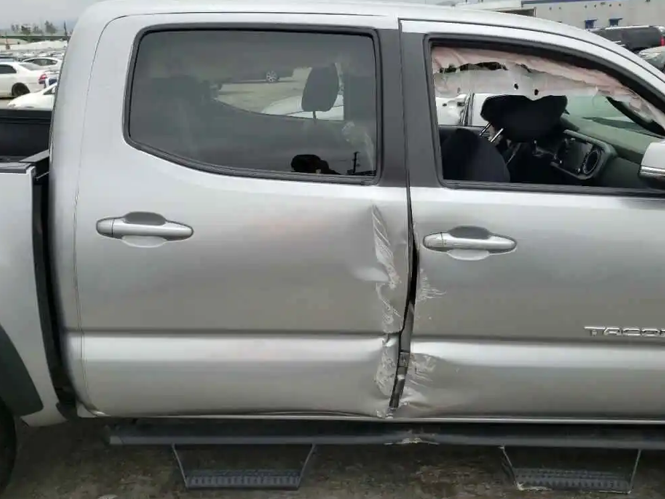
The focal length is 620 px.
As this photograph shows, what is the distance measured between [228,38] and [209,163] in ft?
1.42

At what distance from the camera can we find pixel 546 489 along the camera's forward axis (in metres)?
2.65

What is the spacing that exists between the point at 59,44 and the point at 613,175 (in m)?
74.4

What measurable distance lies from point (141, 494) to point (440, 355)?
1415 mm

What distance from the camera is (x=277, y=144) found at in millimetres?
2129

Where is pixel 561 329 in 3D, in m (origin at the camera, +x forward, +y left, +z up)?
(2.14, -0.78, -0.27)

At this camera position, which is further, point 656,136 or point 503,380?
point 656,136

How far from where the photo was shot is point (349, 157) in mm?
2129

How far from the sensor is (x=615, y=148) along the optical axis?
3.03 metres

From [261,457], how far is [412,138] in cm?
158

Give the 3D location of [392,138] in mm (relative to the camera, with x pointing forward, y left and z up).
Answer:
(2090, -202, 374)

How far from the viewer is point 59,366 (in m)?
2.11

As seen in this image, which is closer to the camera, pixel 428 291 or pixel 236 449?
pixel 428 291

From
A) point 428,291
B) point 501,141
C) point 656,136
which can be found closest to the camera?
point 428,291

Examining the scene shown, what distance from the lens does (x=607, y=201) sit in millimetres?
2113

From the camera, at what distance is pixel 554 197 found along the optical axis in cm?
210

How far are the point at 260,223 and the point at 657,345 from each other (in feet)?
4.68

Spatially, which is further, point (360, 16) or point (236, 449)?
point (236, 449)

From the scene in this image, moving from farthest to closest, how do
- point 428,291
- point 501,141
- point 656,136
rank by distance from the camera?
point 501,141
point 656,136
point 428,291

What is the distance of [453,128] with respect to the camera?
3.35 meters

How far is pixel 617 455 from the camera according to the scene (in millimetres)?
2848

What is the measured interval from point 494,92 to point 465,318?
87 cm

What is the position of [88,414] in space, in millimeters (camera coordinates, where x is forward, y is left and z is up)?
(2209, 859, -579)
